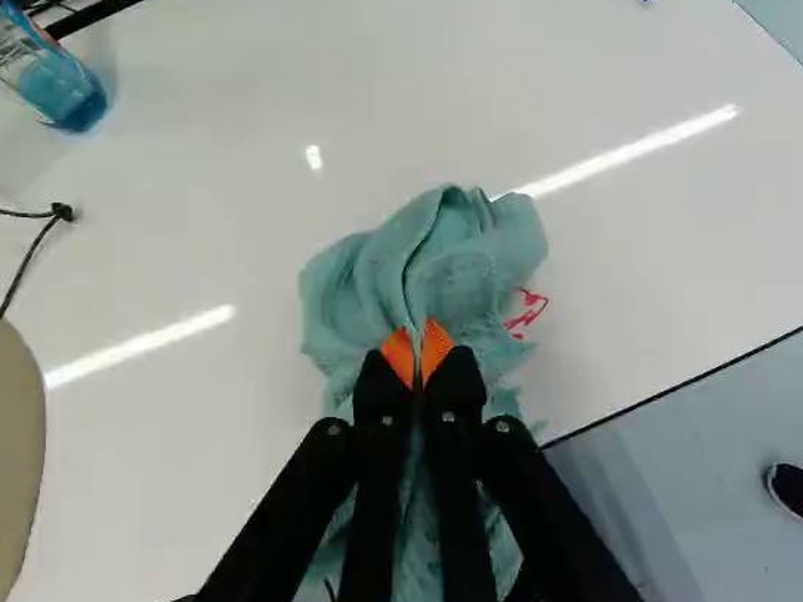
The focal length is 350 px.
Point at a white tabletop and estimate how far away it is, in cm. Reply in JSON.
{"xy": [225, 219], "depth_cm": 30.0}
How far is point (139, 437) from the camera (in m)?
0.249
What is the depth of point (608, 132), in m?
0.286
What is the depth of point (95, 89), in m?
0.345
